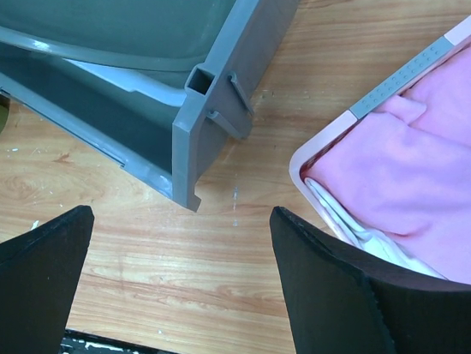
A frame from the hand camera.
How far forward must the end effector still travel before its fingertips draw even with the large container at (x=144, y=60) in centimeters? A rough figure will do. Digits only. 11
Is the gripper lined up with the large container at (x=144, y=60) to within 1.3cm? No
